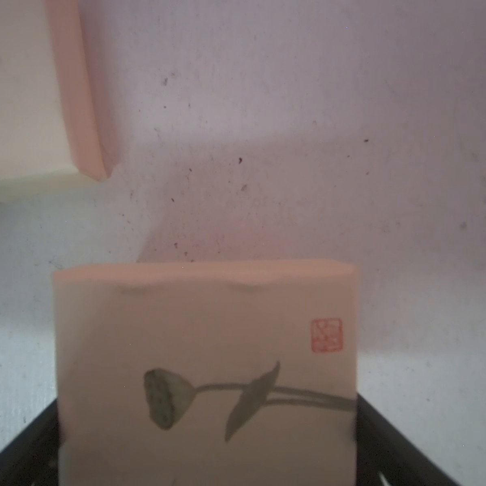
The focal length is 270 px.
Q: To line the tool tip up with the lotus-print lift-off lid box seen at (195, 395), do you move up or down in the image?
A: Head up to aim at the lotus-print lift-off lid box seen at (195, 395).
